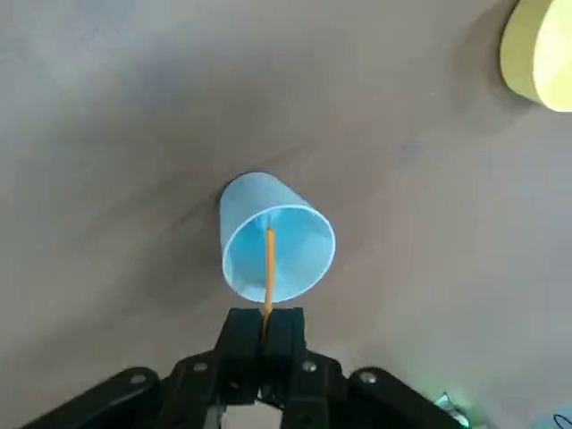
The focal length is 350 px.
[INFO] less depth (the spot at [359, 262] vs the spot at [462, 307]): spot at [359, 262]
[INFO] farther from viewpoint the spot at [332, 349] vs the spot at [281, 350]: spot at [332, 349]
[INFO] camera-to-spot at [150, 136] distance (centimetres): 25
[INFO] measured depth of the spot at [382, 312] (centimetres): 40
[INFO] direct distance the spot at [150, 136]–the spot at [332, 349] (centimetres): 30
